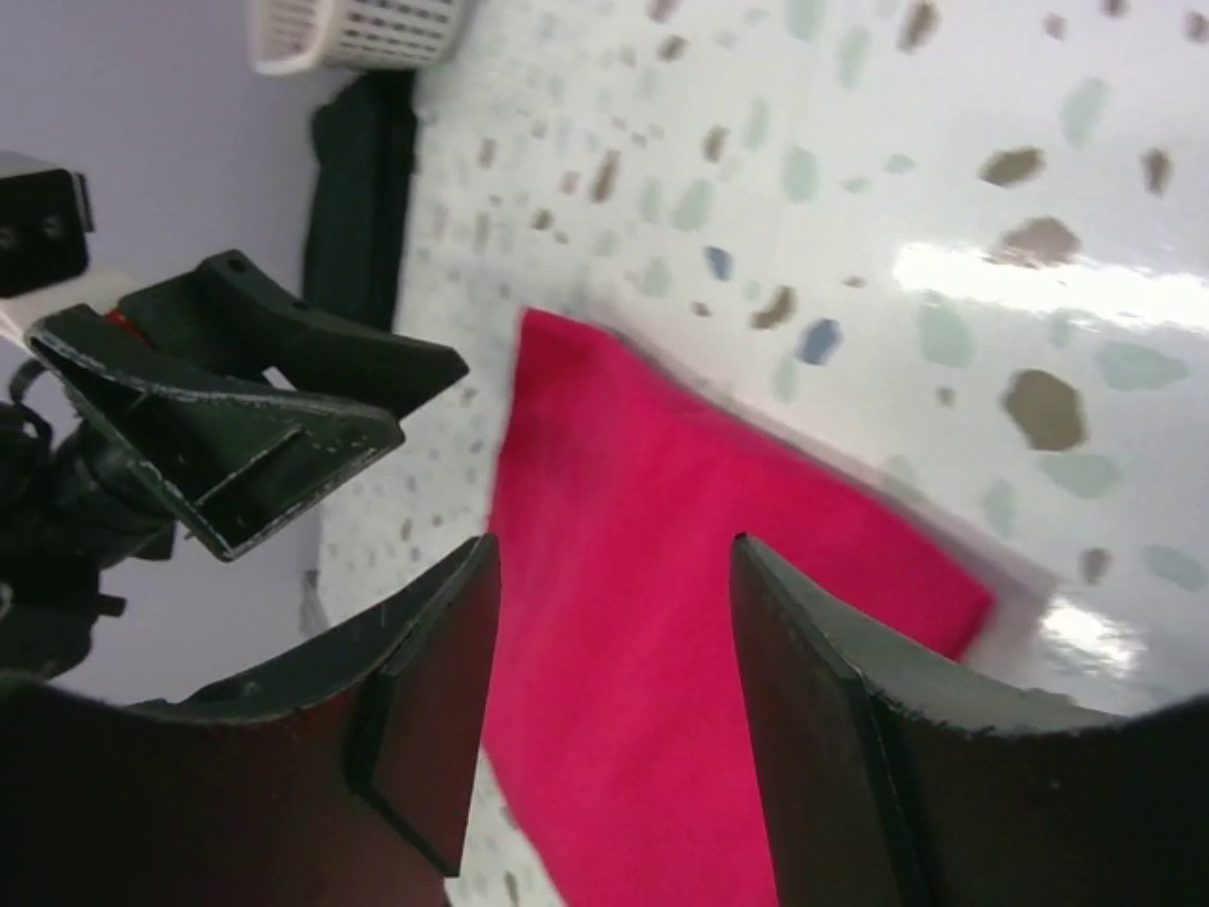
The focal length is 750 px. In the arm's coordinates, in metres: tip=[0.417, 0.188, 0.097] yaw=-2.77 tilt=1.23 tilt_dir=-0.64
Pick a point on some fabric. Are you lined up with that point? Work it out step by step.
Fabric: at (628, 482)
Where the gripper would land if lowered straight down: (875, 541)
Offset right in the picture ~ -0.089 m
Offset up in the picture ~ 0.017 m
Picture right, in the arm's axes = (cos(yaw), sin(yaw)) = (cos(-2.77), sin(-2.77)) = (-0.932, -0.363)
Picture up, in the arm's axes = (-sin(yaw), cos(yaw)) = (0.363, -0.932)
Move = offset right * picture right + offset up * picture up = -0.089 * (-0.932, -0.363) + 0.017 * (0.363, -0.932) = (0.089, 0.016) m
New position = tip + move = (0.417, 0.188) + (0.089, 0.016) = (0.506, 0.204) m
Distance to move = sqrt(0.089**2 + 0.016**2) = 0.090 m
Lined up (within 0.02 m)? 0.090 >= 0.02, so no
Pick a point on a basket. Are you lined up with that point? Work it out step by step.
Basket: at (405, 38)
Where the gripper would land if lowered straight down: (875, 541)
Offset right in the picture ~ -0.308 m
Offset up in the picture ~ 0.290 m
Picture right, in the arm's axes = (cos(yaw), sin(yaw)) = (cos(-2.77), sin(-2.77)) = (-0.932, -0.363)
Picture up, in the arm's axes = (-sin(yaw), cos(yaw)) = (0.363, -0.932)
Move = offset right * picture right + offset up * picture up = -0.308 * (-0.932, -0.363) + 0.290 * (0.363, -0.932) = (0.392, -0.158) m
New position = tip + move = (0.417, 0.188) + (0.392, -0.158) = (0.809, 0.030) m
Distance to move = sqrt(0.392**2 + (-0.158)**2) = 0.423 m
Lined up (within 0.02 m)? 0.423 >= 0.02, so no
